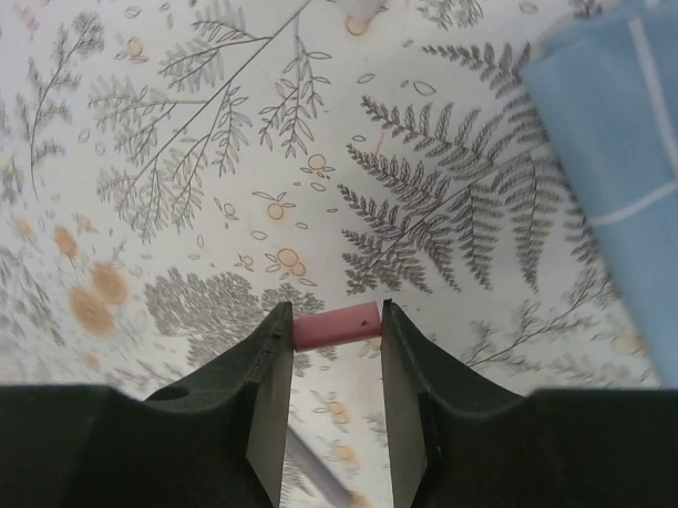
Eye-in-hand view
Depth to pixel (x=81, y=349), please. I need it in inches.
13.0 in.
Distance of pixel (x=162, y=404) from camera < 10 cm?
Yes.
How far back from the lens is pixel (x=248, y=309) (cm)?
24.1 cm.
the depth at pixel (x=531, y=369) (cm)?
18.9 cm.
